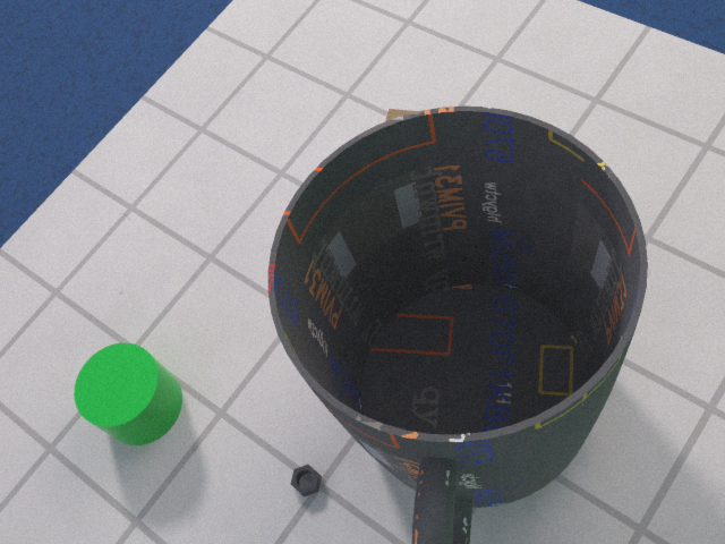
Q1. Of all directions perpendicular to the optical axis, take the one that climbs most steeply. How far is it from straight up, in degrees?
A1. 61

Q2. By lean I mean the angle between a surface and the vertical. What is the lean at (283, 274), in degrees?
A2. 1

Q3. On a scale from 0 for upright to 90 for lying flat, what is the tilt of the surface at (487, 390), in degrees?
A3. 90

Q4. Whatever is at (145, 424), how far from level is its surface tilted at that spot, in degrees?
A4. 90

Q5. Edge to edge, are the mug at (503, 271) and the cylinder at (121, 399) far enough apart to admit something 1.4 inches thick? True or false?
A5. True

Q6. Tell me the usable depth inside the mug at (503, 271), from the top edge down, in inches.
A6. 4.0

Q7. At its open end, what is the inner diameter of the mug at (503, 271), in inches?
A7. 3.8

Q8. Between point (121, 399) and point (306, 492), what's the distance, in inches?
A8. 3.0

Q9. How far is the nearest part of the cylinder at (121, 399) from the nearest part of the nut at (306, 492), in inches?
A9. 2.1

